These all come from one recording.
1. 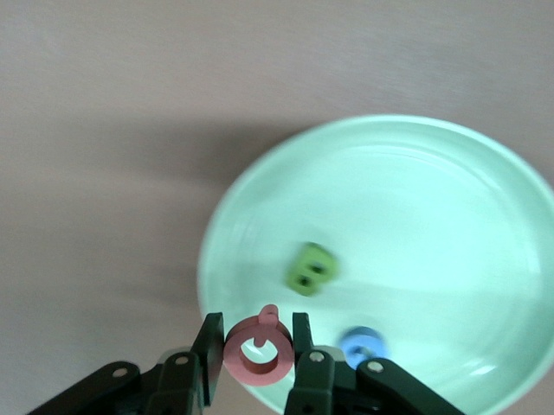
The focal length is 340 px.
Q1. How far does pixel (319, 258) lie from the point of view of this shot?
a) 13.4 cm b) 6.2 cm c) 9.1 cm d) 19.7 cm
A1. d)

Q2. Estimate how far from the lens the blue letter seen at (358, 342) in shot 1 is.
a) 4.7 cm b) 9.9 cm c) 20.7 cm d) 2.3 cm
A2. c)

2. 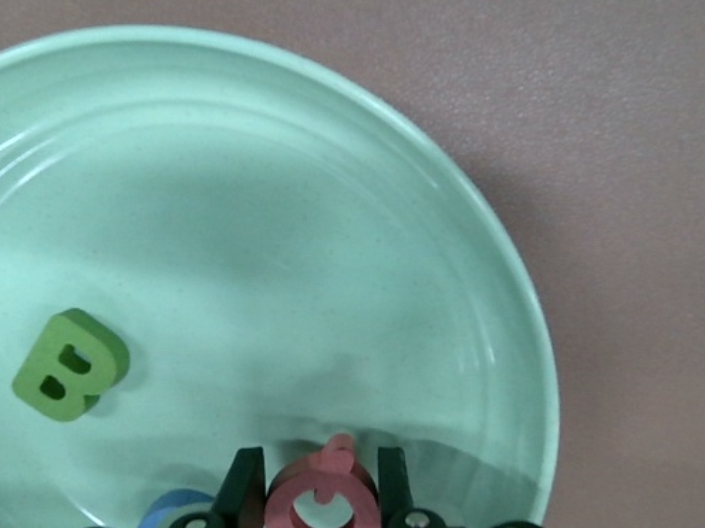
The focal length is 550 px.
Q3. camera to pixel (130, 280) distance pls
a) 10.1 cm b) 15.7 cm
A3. b)

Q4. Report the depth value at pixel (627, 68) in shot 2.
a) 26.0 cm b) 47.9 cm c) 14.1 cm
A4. c)

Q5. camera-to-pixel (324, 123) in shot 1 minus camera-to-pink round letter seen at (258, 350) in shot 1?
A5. 2.7 cm

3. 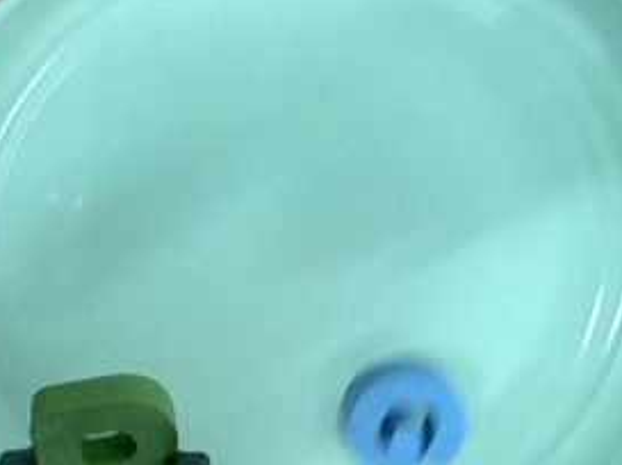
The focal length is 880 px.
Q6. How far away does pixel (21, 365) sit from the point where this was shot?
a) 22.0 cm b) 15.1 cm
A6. a)

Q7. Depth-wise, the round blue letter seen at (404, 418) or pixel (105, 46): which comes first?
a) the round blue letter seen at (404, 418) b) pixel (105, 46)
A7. b)

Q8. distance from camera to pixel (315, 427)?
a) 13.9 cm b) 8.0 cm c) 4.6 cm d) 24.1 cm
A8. d)

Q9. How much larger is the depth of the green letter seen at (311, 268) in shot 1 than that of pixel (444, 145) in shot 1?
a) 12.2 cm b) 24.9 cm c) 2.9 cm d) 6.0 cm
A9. c)

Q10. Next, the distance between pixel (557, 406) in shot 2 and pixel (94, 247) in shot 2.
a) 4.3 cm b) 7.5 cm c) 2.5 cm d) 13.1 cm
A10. d)

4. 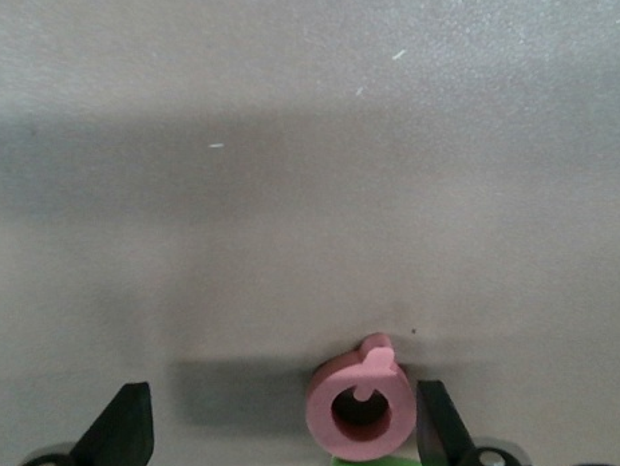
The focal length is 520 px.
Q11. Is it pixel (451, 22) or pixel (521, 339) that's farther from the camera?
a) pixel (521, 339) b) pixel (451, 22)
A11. a)

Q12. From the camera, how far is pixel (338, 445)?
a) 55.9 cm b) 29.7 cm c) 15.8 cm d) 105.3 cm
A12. c)

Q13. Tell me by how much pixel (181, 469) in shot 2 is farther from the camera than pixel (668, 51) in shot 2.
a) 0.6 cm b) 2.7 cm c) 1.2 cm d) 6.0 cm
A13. b)

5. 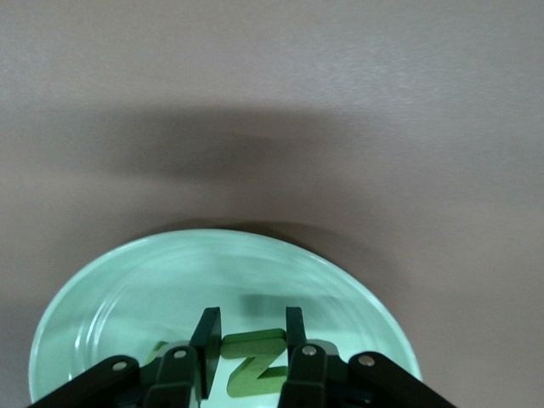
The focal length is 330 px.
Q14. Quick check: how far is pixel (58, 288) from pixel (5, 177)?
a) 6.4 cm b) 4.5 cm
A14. a)

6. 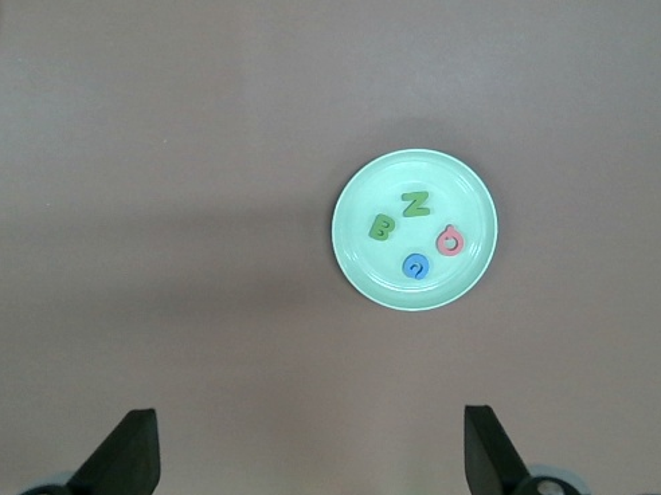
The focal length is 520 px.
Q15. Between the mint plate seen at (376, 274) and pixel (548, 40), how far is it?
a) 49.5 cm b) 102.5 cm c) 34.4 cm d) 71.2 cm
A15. c)

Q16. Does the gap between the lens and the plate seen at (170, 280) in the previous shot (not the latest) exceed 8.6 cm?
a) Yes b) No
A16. a)

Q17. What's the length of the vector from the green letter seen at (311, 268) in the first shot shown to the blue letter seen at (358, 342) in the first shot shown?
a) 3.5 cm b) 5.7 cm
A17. b)

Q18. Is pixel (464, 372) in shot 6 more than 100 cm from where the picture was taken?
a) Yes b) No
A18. b)

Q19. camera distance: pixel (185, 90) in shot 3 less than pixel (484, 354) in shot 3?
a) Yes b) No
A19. a)

